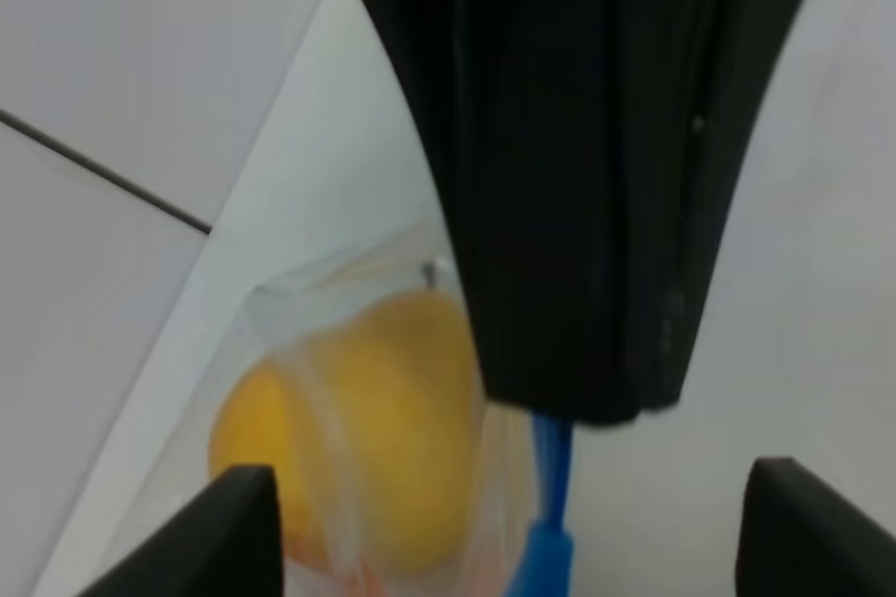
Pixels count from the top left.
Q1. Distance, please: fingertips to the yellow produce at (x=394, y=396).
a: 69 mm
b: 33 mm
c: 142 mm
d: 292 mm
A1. c

